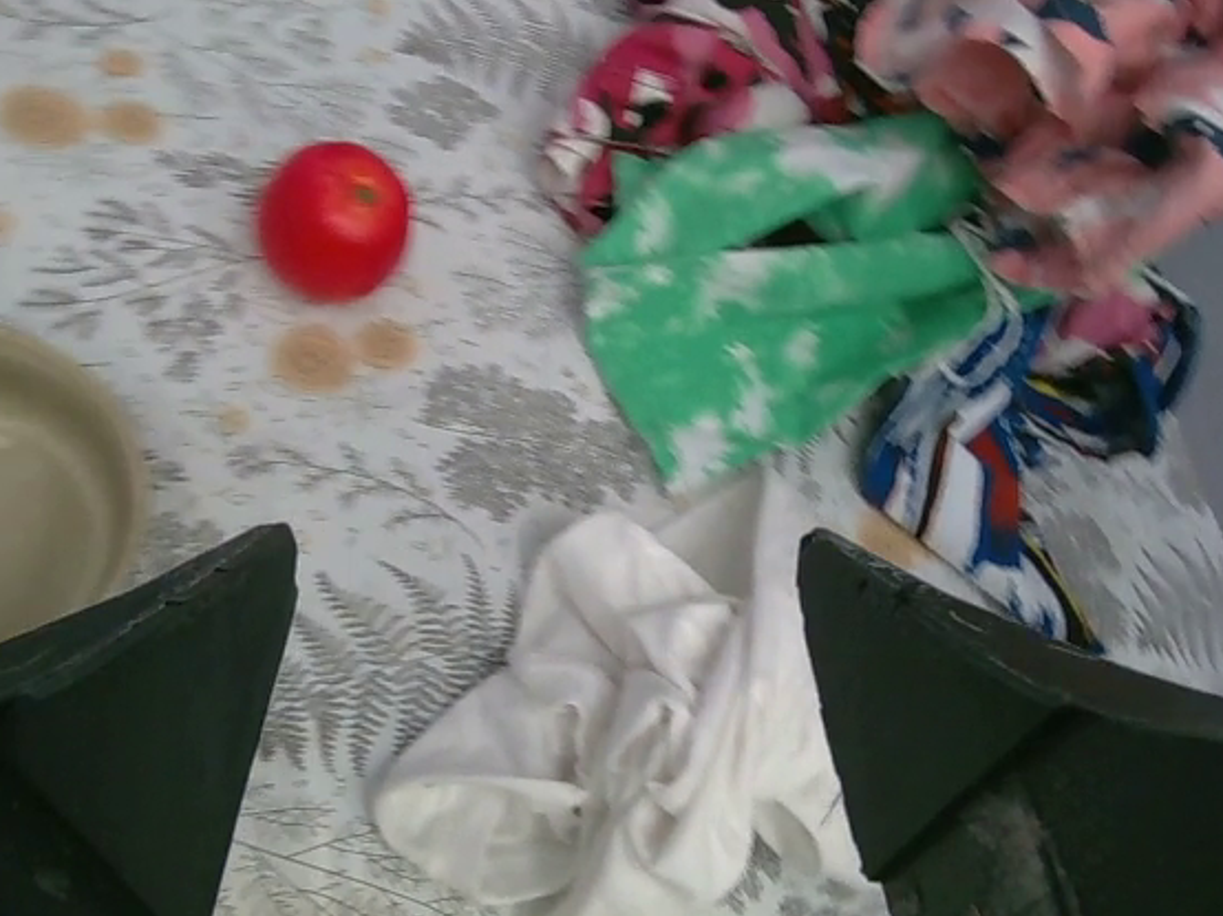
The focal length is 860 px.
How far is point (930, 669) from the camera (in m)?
0.096
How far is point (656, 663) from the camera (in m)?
0.372
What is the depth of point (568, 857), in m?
0.388
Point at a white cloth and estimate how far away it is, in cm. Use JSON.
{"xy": [597, 786], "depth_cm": 36.2}
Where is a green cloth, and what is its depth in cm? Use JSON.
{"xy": [734, 349], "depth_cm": 54.0}
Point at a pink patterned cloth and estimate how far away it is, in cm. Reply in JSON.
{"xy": [1076, 32], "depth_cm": 43.8}
